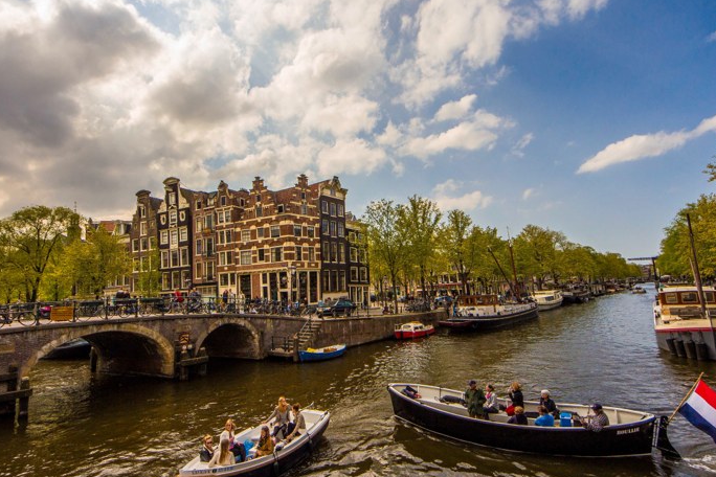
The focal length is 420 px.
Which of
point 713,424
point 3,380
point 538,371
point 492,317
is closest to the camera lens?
point 713,424

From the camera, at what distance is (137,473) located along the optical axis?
44.8 feet

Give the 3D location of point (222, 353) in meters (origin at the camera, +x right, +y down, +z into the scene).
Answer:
(-11.99, 10.02, 36.44)

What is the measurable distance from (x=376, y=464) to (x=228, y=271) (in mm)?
42769

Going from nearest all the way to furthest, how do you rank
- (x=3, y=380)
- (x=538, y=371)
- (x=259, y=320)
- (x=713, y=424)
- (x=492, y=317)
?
(x=713, y=424), (x=3, y=380), (x=538, y=371), (x=259, y=320), (x=492, y=317)

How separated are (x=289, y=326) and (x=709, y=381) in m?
27.5

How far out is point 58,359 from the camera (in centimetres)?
3925

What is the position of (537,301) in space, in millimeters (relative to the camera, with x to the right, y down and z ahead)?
(30894, 11029, 77872)

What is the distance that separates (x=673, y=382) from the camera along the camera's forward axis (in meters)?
23.9

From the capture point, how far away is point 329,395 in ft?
75.1

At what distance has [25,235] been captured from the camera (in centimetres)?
4170

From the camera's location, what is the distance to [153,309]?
29.4 metres

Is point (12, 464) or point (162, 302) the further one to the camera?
point (162, 302)

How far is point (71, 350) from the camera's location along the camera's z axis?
39.6 m

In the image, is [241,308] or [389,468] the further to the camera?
[241,308]

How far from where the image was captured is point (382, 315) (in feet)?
156

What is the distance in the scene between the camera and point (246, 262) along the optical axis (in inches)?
2065

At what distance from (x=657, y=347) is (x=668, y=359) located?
4.69 meters

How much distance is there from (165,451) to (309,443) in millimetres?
5643

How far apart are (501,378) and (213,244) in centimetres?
4134

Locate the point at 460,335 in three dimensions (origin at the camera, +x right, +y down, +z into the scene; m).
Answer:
(10.59, 10.30, 46.80)

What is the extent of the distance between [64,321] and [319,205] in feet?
118

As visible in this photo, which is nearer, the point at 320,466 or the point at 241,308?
the point at 320,466
